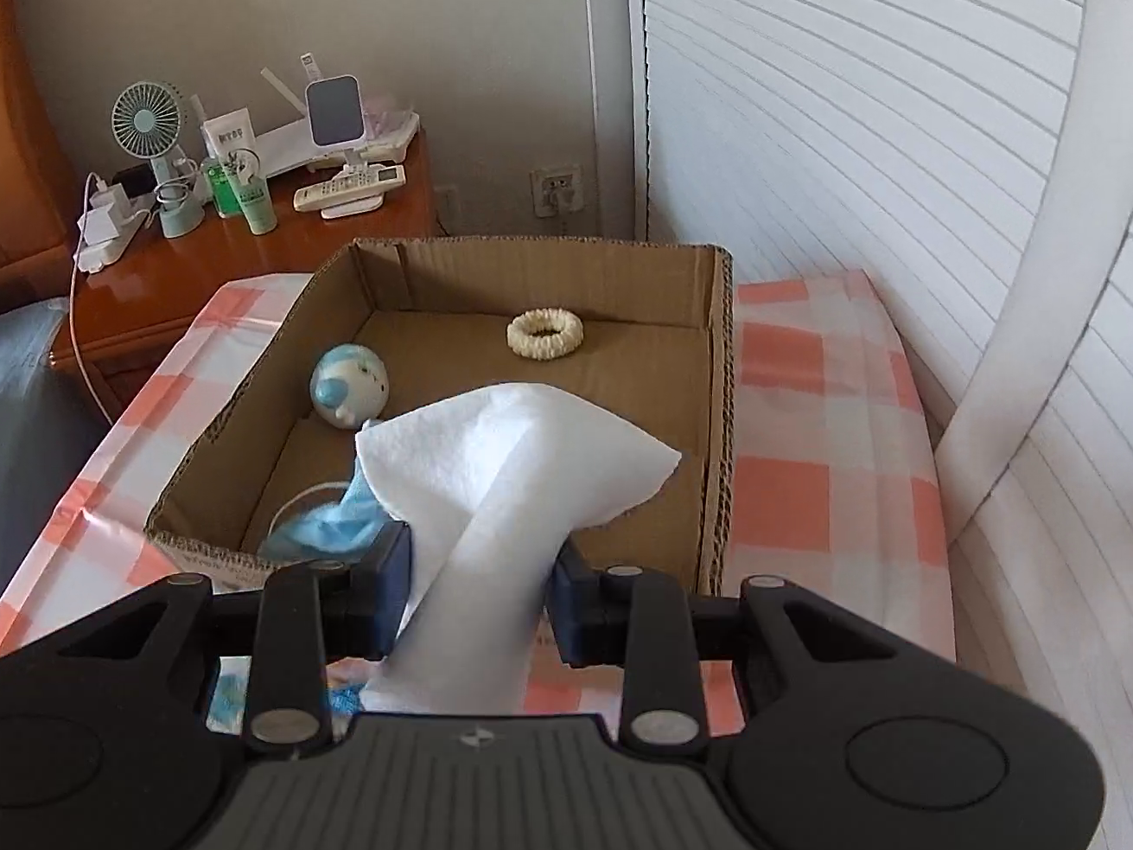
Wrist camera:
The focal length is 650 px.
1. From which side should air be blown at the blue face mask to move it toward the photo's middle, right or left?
Left.
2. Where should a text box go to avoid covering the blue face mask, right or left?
Right.
